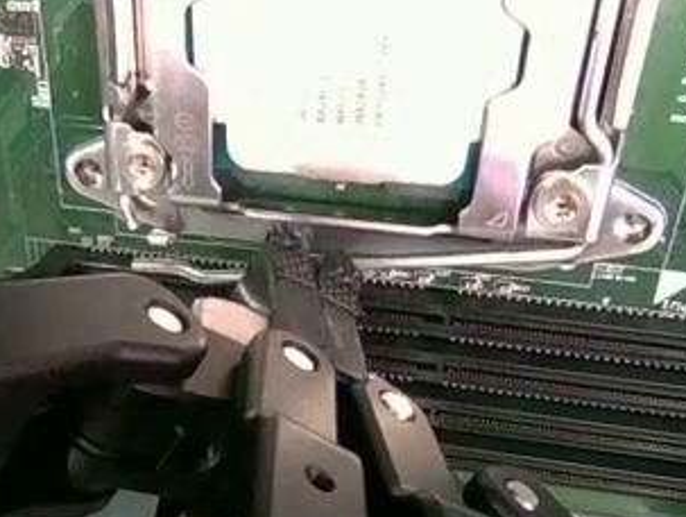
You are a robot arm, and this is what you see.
What is the distance between the camera and the spot at pixel [503, 456]?
A. 70 millimeters B. 111 millimeters C. 177 millimeters
C

Need depth of the spot at pixel [175, 187] from the camera.
A. 155 millimeters B. 232 millimeters
A

Give me the range from the camera to the spot at pixel [383, 479].
A. 216 millimeters B. 107 millimeters
B

Estimate the camera's range to the spot at pixel [465, 472].
A. 102 millimeters B. 180 millimeters
B

Distance from camera: which is greater, the spot at pixel [329, 345] or the spot at pixel [678, 284]?
A. the spot at pixel [678, 284] B. the spot at pixel [329, 345]
A

